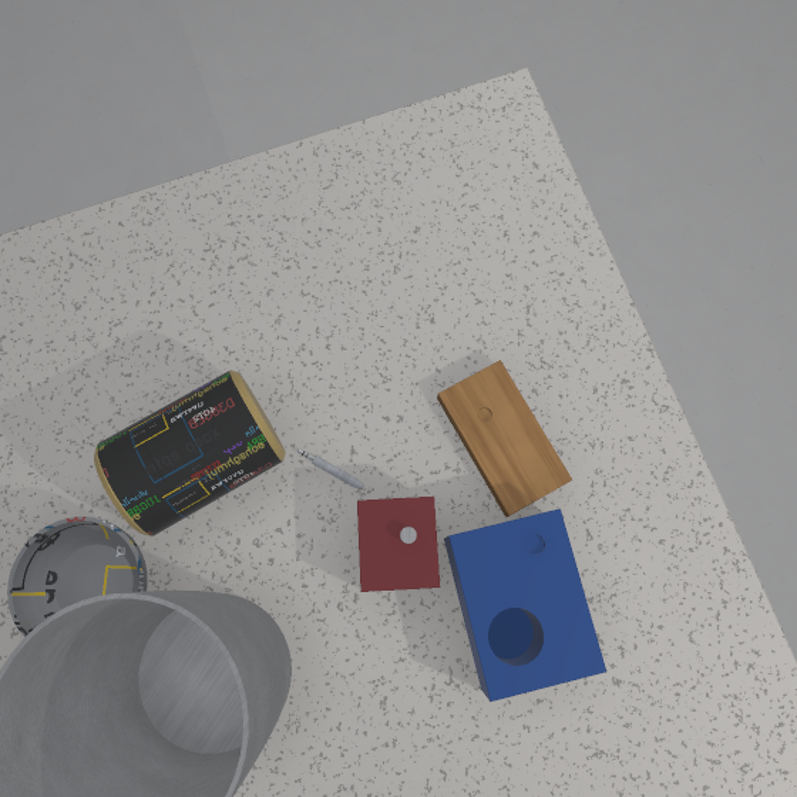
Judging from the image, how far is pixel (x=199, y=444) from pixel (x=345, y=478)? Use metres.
0.113
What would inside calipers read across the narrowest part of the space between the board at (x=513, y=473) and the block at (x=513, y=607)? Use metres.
0.004
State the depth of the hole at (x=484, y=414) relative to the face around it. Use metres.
0.004
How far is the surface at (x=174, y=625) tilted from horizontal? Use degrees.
0
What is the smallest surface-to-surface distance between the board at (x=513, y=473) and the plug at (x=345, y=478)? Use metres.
0.079
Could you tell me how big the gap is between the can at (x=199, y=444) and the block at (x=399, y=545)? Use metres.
0.059
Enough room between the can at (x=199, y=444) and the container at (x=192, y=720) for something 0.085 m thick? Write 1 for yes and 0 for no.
0
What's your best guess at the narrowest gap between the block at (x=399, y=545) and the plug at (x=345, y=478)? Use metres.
0.011
